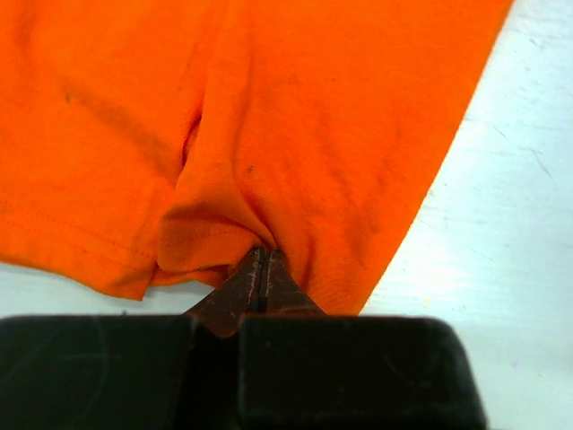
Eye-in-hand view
From the camera's point of view, is point (347, 256) more than 0.2 meters away?
Answer:
no
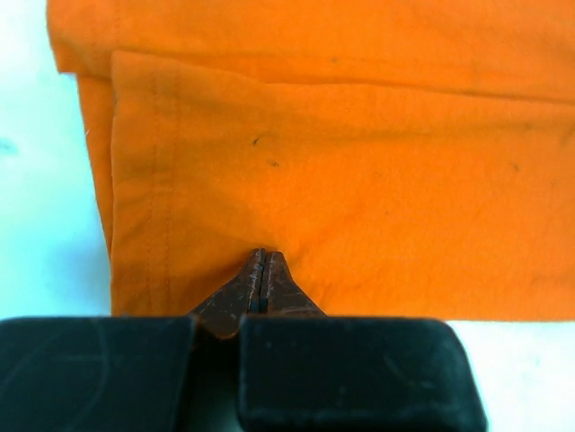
From the camera's point of view, is point (475, 47) more than 0.3 meters away?
Answer:
no
